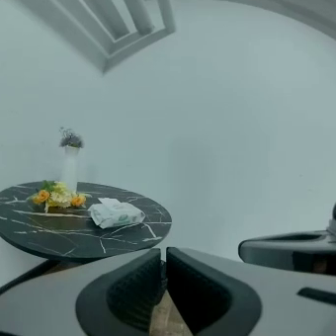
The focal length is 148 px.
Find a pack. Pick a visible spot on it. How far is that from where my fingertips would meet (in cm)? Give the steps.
Where the fingertips would meet: at (174, 248), depth ~ 11.0 cm
Pack: at (115, 213), depth ~ 48.1 cm
Ahead = object depth - fingertip depth = 48.1 - 11.0 = 37.1 cm
Right of the fingertips ~ -17.3 cm
Down from the fingertips ~ 6.2 cm
Straight-line distance = sqrt(ahead**2 + right**2 + down**2) = sqrt(37.1**2 + (-17.3)**2 + 6.2**2) = 41.4 cm
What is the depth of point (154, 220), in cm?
61.4
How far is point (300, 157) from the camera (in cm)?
76.4
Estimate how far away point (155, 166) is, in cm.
98.5
